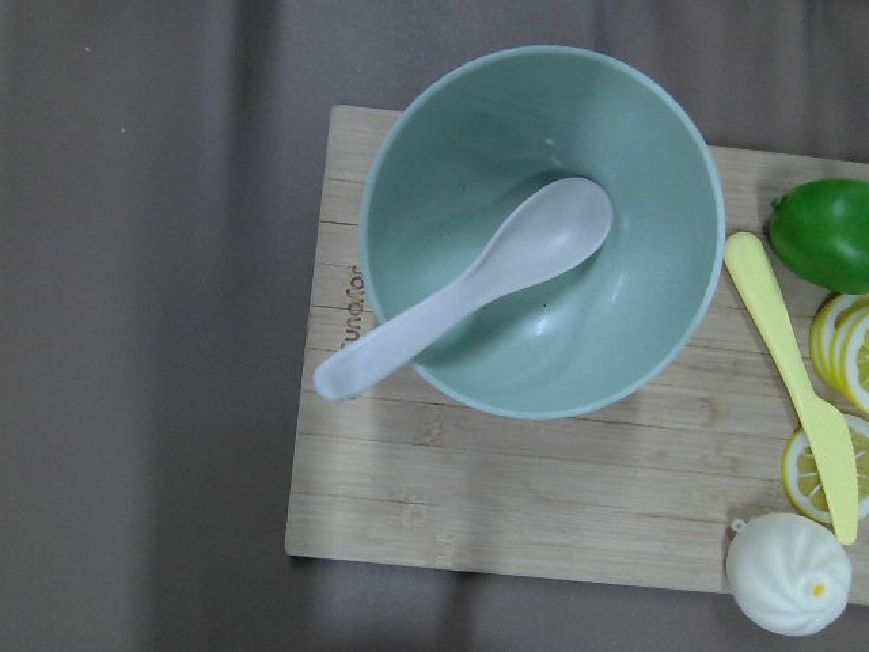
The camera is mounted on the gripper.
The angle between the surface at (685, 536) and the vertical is 89 deg.
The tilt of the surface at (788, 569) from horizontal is 27 deg.
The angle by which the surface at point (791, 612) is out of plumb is 67 deg.
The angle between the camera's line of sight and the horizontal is 88 deg.
